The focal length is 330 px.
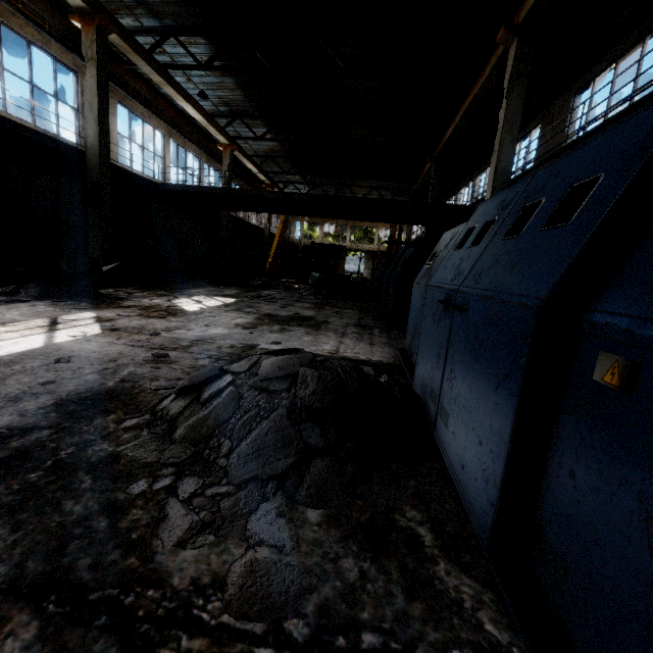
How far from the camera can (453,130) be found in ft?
48.8

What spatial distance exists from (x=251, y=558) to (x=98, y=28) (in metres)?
14.5

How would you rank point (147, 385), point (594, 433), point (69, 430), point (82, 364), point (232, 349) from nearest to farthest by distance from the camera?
point (594, 433) < point (69, 430) < point (147, 385) < point (82, 364) < point (232, 349)

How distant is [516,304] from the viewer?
1.35 m

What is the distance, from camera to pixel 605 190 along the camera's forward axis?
1.20 meters

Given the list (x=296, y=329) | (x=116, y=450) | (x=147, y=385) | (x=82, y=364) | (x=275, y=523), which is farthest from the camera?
(x=296, y=329)

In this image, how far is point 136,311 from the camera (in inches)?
239

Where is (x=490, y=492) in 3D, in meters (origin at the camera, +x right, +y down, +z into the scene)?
(0.70, 0.71, 1.39)

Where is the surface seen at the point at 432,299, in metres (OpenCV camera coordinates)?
(0.95, -0.24, 2.93)

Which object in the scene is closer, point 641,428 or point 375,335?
point 641,428

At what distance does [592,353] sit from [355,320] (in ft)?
21.1

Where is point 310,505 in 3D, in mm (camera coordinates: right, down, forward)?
(-76, 855, 1560)

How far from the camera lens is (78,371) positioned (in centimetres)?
294

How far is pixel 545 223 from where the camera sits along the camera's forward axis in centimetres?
151

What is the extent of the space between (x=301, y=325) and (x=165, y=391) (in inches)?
143

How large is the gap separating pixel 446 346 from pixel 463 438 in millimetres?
714

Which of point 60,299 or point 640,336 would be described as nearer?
point 640,336

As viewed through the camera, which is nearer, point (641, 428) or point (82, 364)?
point (641, 428)

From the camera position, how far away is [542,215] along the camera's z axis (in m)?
1.59

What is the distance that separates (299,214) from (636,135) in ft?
58.9

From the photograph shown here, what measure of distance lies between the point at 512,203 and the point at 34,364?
4175 millimetres

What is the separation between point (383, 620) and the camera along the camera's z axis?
1.08m

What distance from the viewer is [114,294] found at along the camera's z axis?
26.2 feet
